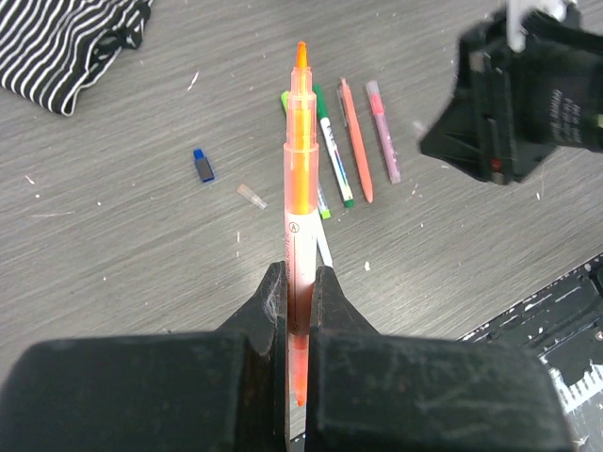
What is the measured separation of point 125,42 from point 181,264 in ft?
0.77

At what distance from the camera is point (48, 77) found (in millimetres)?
349

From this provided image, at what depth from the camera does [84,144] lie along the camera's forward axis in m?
0.36

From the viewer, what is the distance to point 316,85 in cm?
40.6

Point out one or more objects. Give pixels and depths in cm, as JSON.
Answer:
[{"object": "dark blue cap", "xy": [203, 166], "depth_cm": 36.8}, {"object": "uncapped orange pen", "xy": [300, 188], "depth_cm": 10.4}, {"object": "pale cap", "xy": [252, 196], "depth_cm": 37.8}]

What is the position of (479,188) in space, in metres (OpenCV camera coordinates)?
(0.206, -0.045, 0.429)

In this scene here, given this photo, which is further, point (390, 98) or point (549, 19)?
point (390, 98)

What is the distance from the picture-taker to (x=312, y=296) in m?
0.11

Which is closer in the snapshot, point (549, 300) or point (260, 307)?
point (260, 307)

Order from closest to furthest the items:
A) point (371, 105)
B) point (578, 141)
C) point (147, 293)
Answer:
point (578, 141) < point (147, 293) < point (371, 105)

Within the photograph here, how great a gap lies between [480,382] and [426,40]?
1.639ft

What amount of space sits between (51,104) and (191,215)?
16.7 centimetres

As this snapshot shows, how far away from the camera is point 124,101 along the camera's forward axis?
0.38m

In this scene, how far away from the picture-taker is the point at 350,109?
1.334ft

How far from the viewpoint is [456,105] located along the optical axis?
25.3 cm

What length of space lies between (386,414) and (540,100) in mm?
230

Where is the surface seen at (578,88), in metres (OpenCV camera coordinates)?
(0.141, -0.071, 0.187)

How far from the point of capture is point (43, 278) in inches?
13.30
